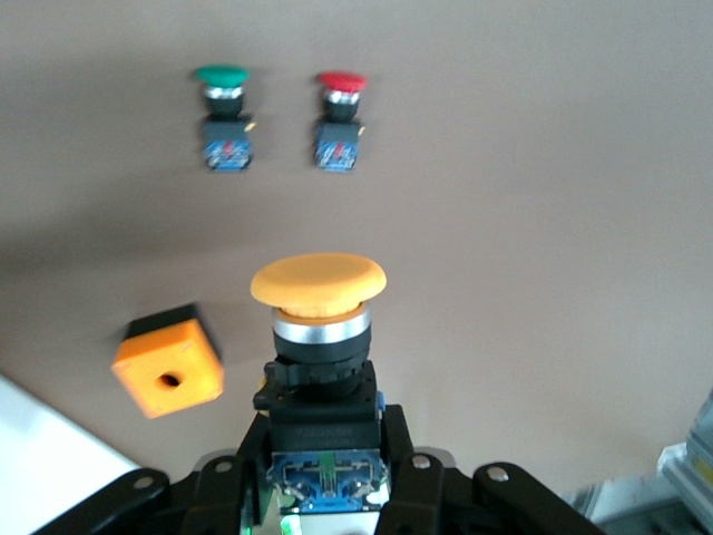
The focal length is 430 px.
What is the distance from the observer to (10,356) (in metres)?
0.43

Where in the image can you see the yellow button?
(319, 282)

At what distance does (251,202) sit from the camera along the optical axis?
40.6cm

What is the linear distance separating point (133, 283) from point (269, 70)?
0.24 metres

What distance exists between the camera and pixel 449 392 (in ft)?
2.00

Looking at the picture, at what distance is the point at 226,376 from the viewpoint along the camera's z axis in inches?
19.95

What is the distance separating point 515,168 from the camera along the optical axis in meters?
0.45

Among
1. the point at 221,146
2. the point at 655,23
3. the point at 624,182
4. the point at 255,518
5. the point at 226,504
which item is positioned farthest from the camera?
the point at 624,182

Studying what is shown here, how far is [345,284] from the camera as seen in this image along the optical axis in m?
0.13

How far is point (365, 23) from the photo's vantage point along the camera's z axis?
349 millimetres

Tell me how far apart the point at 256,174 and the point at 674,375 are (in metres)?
0.75

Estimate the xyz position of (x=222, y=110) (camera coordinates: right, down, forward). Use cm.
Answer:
(-10.9, -12.6, 34.1)

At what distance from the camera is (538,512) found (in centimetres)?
9.4

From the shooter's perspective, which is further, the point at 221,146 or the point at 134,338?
the point at 134,338

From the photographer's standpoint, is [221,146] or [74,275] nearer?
[221,146]

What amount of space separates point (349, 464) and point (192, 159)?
32.0cm

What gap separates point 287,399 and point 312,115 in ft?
0.99

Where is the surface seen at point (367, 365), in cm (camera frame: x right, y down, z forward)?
(0.3, 3.4, 15.2)
